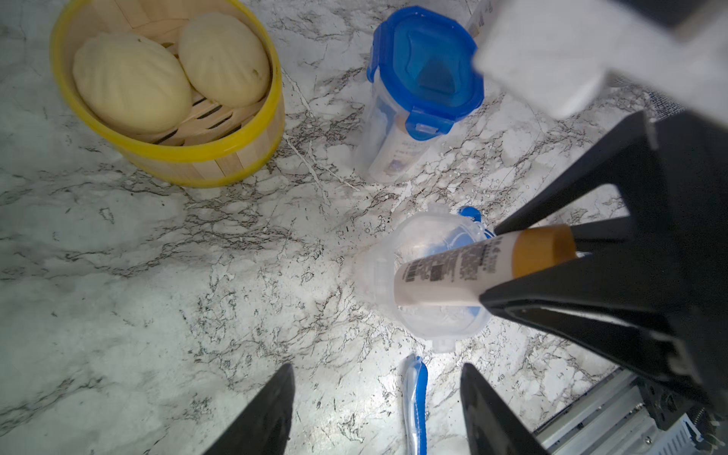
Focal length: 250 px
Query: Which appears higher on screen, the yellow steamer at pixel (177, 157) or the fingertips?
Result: the yellow steamer at pixel (177, 157)
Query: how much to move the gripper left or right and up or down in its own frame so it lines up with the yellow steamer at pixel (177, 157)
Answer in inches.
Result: 6.0 in to the left, 1.8 in up
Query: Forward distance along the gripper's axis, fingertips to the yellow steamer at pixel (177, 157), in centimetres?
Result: about 14.1 cm
